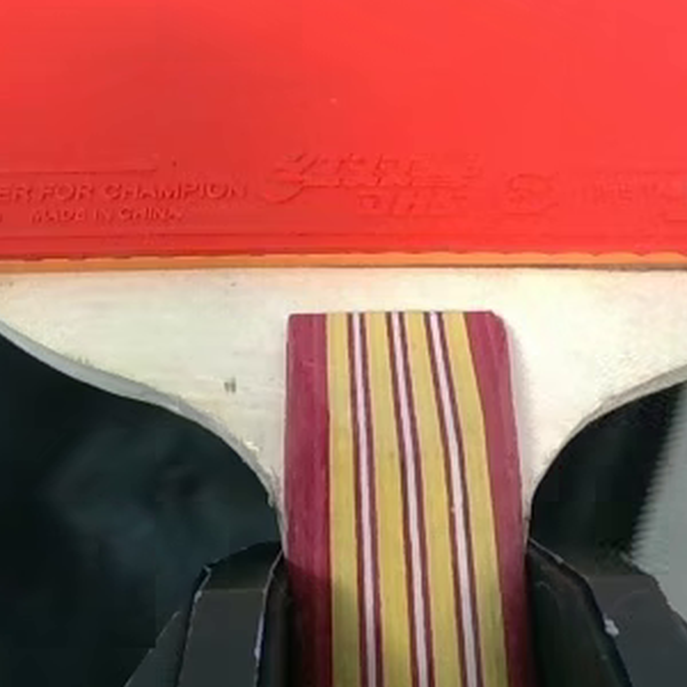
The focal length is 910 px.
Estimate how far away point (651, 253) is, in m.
0.11
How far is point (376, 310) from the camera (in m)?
0.11
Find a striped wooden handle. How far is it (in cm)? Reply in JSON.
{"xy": [406, 539], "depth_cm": 8.6}
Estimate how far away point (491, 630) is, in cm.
8.3
